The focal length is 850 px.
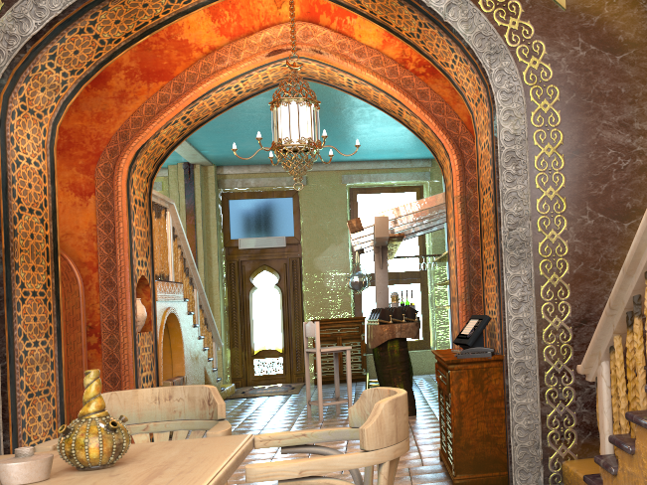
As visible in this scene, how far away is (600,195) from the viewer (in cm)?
649

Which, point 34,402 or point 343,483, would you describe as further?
point 34,402

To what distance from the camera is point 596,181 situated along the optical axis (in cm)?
650

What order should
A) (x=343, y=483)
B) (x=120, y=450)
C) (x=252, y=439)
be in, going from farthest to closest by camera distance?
1. (x=252, y=439)
2. (x=120, y=450)
3. (x=343, y=483)

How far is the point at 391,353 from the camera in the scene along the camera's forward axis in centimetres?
1109

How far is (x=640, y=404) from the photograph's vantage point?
14.9ft

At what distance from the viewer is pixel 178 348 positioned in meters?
12.3

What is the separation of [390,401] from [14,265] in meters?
4.64

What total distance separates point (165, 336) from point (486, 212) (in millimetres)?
6346

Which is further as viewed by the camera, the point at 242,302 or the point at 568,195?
the point at 242,302

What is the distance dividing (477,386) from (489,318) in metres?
0.66

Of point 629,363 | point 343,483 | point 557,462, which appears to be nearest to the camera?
point 343,483

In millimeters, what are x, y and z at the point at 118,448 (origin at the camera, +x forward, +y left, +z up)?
(3068, 664, -705)

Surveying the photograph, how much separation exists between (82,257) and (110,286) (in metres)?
0.43

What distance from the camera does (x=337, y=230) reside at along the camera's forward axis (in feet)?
57.8

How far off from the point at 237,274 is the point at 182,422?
13522 mm

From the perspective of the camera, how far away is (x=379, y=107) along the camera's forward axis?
10.9 m

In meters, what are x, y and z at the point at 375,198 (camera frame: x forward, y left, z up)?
(17.74, -1.07, 0.91)

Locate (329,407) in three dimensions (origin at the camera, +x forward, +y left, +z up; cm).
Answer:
(1284, -14, -248)

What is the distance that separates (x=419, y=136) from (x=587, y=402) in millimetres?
5213

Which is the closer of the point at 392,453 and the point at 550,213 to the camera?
the point at 392,453

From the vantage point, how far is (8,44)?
22.1 feet

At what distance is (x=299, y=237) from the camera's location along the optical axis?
58.2 feet
